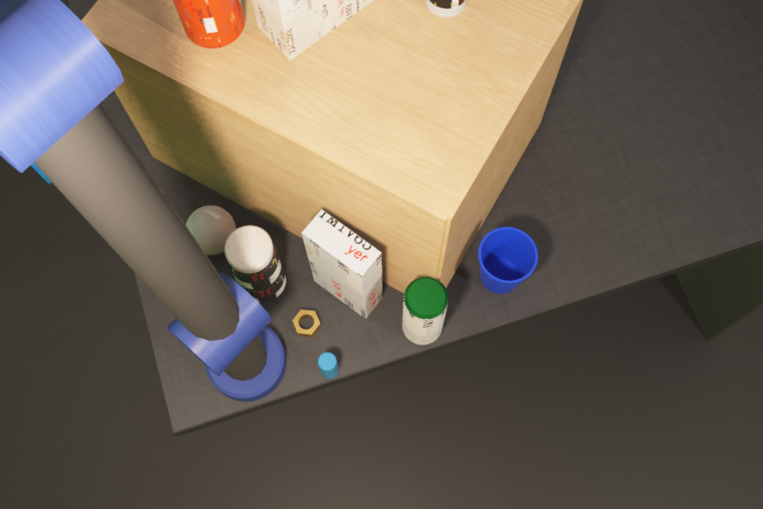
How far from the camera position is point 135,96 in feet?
3.337

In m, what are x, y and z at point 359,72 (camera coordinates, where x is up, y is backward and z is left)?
(0.194, -0.901, 0.023)

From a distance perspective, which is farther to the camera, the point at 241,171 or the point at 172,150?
the point at 172,150

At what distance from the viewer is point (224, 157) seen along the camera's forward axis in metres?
1.038

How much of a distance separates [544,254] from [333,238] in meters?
0.335

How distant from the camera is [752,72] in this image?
49.29 inches

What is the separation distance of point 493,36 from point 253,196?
0.392 m

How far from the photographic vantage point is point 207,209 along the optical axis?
111.7cm

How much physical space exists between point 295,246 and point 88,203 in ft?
1.892

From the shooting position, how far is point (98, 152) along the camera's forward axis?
55.4 cm

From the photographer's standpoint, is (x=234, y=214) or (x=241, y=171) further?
(x=234, y=214)

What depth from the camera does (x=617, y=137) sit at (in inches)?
47.91

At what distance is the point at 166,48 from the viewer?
0.913 metres

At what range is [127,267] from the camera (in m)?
2.025

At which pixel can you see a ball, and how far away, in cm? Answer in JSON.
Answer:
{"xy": [211, 228], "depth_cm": 110.4}

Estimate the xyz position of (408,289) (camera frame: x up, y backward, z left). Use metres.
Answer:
(-0.042, -1.001, -0.033)

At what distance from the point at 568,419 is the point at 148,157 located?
3.735ft

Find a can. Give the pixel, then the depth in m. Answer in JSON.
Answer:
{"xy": [424, 310], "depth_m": 0.992}

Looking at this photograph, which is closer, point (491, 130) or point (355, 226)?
point (491, 130)
